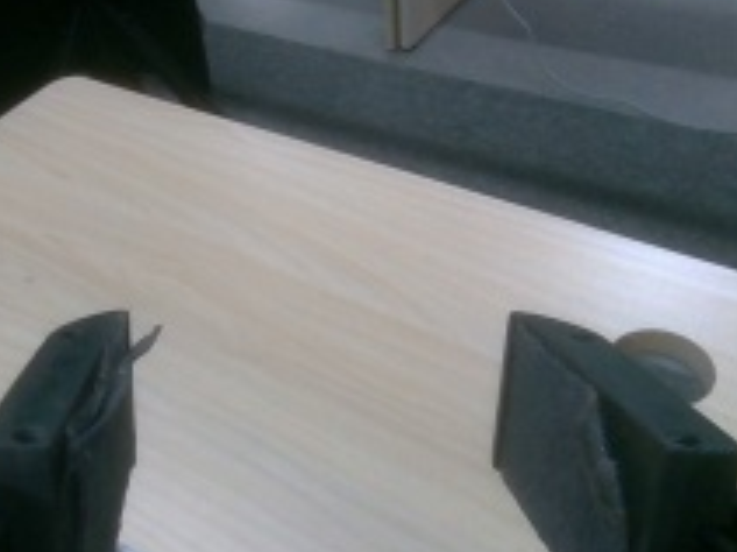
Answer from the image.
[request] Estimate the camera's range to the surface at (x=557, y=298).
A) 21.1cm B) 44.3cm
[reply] B)
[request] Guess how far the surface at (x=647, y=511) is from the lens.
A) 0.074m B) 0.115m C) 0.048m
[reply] A)
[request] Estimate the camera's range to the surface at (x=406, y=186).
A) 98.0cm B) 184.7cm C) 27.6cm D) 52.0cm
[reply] D)
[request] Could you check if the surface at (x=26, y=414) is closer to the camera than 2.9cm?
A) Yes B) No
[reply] B)
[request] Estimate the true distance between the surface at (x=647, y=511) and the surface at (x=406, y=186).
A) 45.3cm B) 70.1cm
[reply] A)
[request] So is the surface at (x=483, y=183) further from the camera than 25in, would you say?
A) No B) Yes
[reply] B)
